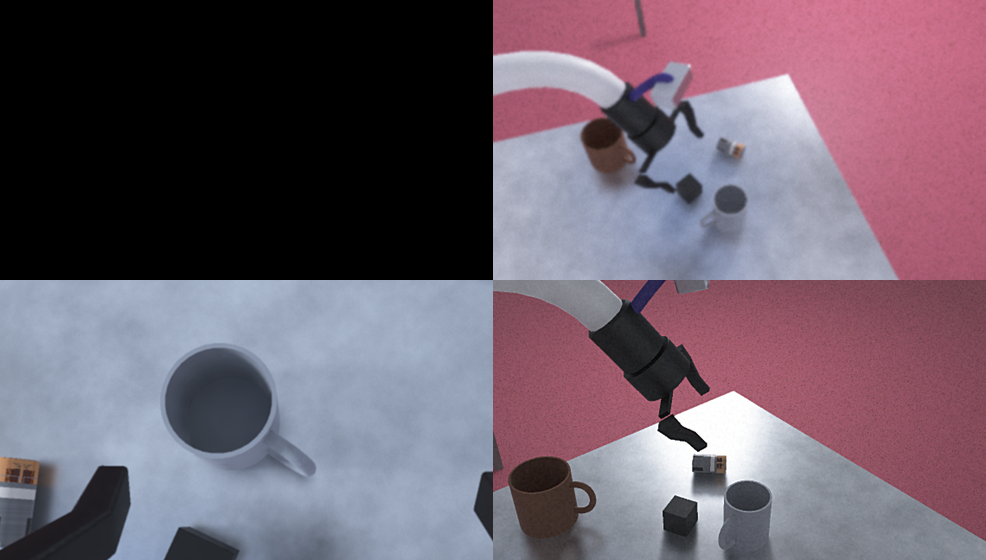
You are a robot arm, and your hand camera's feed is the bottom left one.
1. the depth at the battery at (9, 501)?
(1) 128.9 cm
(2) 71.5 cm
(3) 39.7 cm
(3) 39.7 cm
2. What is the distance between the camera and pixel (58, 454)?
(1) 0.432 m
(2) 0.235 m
(1) 0.432 m
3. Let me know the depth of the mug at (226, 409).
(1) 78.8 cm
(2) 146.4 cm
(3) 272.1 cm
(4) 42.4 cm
(4) 42.4 cm
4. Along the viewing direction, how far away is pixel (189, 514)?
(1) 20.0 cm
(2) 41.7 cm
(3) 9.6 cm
(2) 41.7 cm
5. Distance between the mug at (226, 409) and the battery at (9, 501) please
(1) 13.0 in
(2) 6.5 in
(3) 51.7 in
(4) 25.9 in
(2) 6.5 in
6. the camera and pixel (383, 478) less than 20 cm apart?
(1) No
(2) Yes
(1) No
